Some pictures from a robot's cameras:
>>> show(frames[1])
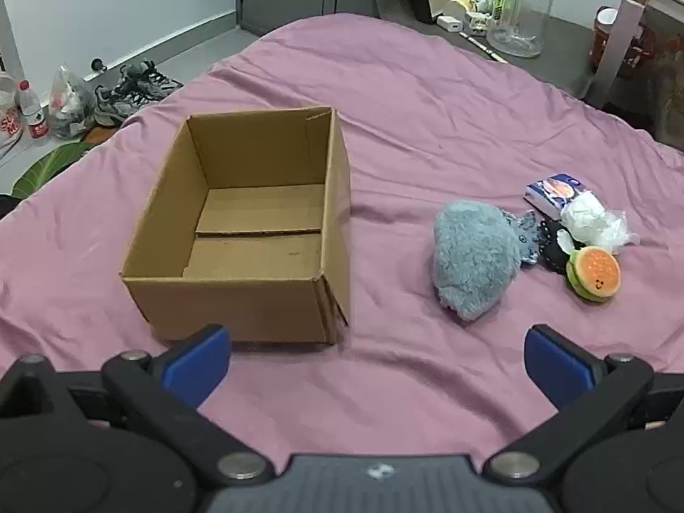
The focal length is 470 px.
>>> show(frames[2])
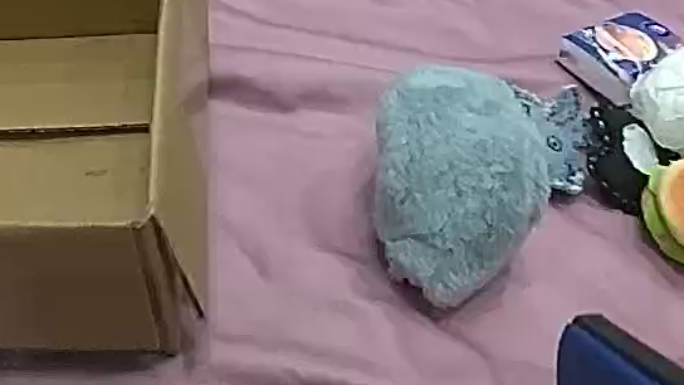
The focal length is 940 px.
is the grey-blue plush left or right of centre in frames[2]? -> Right.
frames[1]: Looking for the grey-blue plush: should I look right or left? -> Right.
